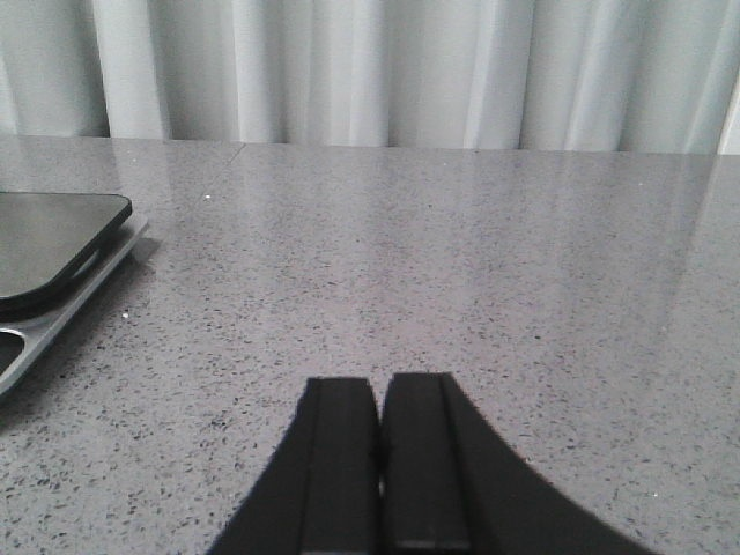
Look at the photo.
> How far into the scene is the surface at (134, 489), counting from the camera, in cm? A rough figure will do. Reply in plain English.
The estimated depth of the surface at (134, 489) from the camera is 21 cm.
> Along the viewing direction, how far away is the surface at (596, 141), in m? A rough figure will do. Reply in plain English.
From the viewpoint of this photo, the surface at (596, 141) is 0.69 m away.
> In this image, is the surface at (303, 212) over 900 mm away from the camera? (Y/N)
N
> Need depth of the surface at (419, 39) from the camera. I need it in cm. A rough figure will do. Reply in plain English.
From the viewpoint of this photo, the surface at (419, 39) is 66 cm away.
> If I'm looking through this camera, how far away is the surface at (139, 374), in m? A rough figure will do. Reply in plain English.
The depth of the surface at (139, 374) is 0.27 m.
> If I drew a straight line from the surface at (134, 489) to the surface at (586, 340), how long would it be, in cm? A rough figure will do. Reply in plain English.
The direct distance between the surface at (134, 489) and the surface at (586, 340) works out to 23 cm.
